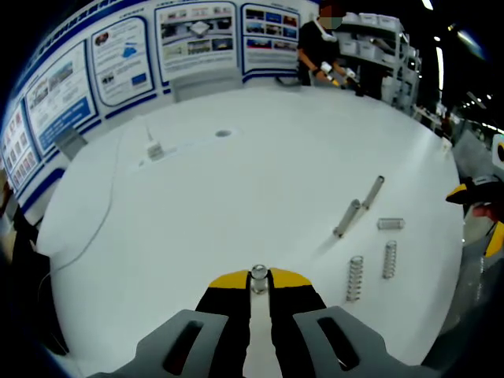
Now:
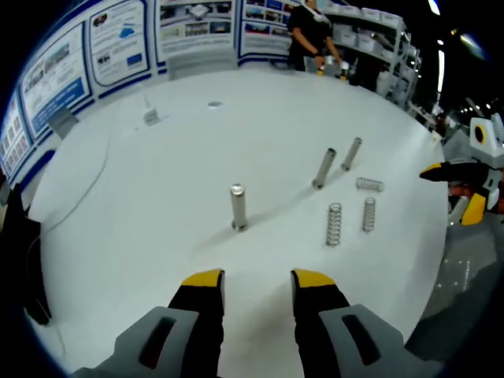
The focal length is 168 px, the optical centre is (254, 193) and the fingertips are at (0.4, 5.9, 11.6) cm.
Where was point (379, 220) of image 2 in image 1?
[399, 264]
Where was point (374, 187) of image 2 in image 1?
[395, 225]
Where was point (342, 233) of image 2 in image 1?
[363, 284]
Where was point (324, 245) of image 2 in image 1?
[345, 301]
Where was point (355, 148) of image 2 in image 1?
[377, 188]
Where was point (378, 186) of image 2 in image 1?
[399, 223]
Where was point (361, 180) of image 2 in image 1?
[382, 221]
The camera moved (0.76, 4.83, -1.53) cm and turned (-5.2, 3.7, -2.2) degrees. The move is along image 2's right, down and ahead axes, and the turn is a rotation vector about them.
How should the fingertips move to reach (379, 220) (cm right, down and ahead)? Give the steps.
In image 1: (399, 264)
Lens distortion: too large to triangulate
Estimated depth ≈ 18.3 cm
Right of the camera ≈ 17.2 cm
Down from the camera ≈ 3.9 cm
From the fingertips = (right, down, depth) - fingertips = (17.2, 3.9, 18.3) - (0.4, 5.9, 11.6) = (16.8, -2.0, 6.7) cm
Between the fingers? no
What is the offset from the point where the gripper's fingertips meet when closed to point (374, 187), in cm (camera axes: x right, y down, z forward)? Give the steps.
In image 1: (395, 225)
Lens distortion: too large to triangulate
Estimated depth ≈ 21.4 cm
Right of the camera ≈ 18.7 cm
Down from the camera ≈ -0.9 cm
From the fingertips = (right, down, depth) - fingertips = (18.7, -0.9, 21.4) - (0.4, 5.9, 11.6) = (18.3, -6.8, 9.8) cm
Between the fingers? no
